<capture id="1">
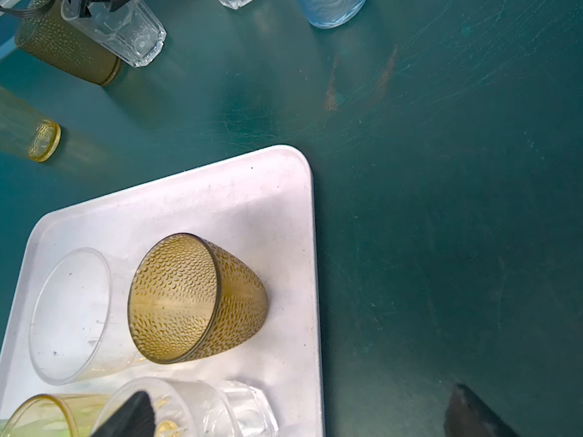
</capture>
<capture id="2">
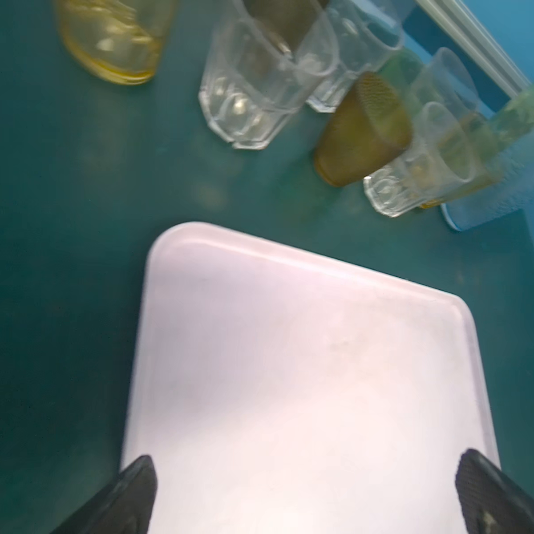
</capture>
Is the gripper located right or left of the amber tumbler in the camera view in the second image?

Left

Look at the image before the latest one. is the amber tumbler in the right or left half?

Left

